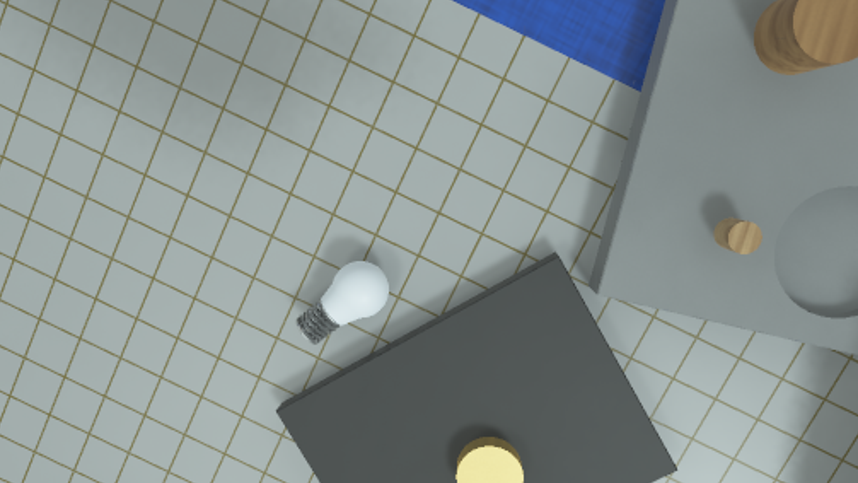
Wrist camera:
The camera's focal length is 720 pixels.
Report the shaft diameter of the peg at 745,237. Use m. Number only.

0.010

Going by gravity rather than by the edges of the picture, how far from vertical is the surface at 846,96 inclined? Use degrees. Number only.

90

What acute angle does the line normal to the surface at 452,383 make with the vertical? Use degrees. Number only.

0

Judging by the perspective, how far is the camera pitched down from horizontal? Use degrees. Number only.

83

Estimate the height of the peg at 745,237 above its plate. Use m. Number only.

0.013

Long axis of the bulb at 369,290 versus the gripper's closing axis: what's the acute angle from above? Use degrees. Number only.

38

